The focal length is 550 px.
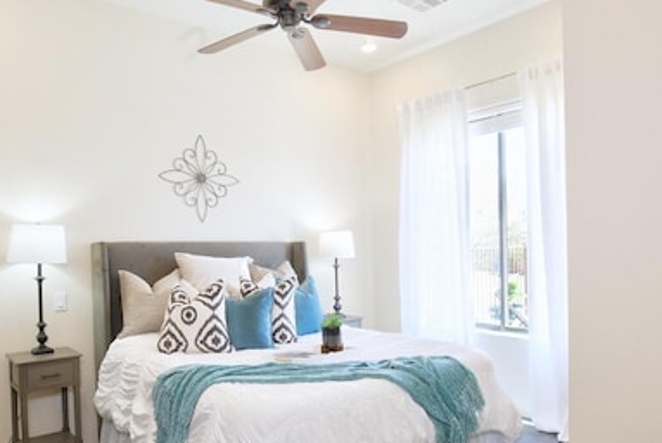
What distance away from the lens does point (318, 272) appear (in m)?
5.05

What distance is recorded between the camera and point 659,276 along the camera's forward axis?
5.89ft

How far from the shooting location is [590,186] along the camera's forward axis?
6.49 ft

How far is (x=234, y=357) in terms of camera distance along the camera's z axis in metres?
2.94

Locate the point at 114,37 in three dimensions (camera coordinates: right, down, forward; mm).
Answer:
(-1515, -1280, 3923)

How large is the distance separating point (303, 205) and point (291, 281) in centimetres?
126

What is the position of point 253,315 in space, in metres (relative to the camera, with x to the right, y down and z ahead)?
(-0.47, 0.57, 3.28)

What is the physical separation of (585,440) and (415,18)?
3.37 metres

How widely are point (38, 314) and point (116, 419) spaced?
0.99 m

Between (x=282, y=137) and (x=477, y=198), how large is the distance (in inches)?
68.2

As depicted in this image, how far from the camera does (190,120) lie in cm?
424

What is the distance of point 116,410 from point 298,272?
197cm

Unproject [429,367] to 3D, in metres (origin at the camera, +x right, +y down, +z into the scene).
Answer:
(0.46, 0.69, 2.56)

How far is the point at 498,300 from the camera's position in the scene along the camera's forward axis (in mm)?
4485

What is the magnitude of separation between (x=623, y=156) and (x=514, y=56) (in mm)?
2640

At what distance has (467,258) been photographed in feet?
14.8

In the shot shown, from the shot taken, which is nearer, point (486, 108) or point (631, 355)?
point (631, 355)

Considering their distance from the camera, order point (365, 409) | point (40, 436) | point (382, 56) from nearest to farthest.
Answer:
point (365, 409), point (40, 436), point (382, 56)

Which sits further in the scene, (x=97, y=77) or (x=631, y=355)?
(x=97, y=77)

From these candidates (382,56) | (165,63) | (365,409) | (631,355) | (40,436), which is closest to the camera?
(631,355)

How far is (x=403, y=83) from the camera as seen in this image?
5189 millimetres

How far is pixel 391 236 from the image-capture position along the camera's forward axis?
5.25 metres

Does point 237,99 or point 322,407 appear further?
point 237,99
